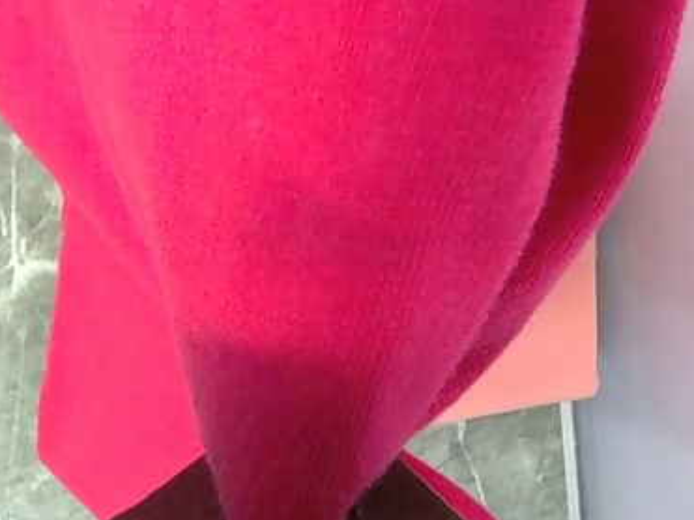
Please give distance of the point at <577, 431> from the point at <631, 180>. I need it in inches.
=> Best guess: 6 in.
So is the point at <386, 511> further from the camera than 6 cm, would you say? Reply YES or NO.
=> YES.
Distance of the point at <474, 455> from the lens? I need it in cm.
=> It's 38 cm away.
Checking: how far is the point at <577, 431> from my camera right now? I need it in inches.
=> About 16 in.
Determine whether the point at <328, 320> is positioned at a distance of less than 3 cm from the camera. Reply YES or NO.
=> NO.
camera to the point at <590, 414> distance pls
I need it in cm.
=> Close to 40 cm.
